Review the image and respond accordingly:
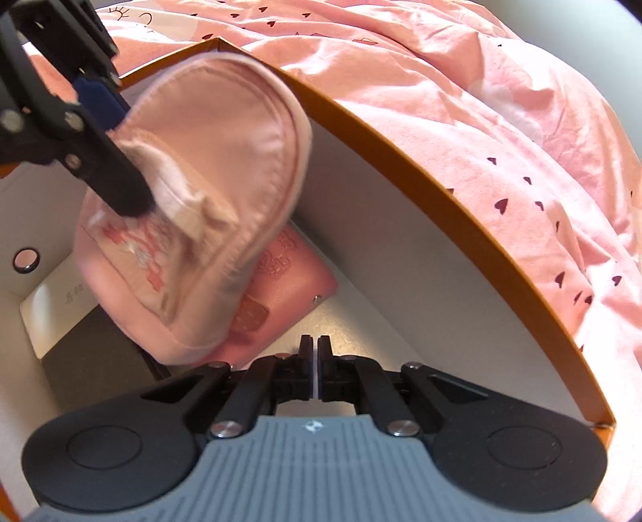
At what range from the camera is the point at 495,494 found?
3.1 centimetres

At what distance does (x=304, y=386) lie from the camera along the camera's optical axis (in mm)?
95

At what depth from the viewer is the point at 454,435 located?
4.8 cm

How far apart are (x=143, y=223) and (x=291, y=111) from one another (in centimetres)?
6.5

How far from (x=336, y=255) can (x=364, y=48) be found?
0.833ft

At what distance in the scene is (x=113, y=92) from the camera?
86 millimetres

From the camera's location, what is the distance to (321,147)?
0.442 ft

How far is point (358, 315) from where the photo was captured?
193 millimetres

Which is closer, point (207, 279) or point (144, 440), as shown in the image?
point (144, 440)

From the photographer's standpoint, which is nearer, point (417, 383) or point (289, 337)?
point (417, 383)

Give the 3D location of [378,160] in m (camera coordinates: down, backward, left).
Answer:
(-0.044, -0.114, -0.025)

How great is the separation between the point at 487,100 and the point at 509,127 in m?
0.07

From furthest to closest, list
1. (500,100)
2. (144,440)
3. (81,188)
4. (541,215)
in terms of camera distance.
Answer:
(500,100)
(541,215)
(81,188)
(144,440)

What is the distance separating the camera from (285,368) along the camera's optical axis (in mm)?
102

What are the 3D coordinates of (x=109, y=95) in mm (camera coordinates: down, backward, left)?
(-71, -85, 83)

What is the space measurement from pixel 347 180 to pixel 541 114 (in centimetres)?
36.4

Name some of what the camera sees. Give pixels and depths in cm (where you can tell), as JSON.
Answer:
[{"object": "white card", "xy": [60, 305], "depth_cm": 14.3}, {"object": "flat pink wallet", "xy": [289, 277]}]

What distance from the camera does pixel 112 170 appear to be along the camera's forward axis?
0.08 metres
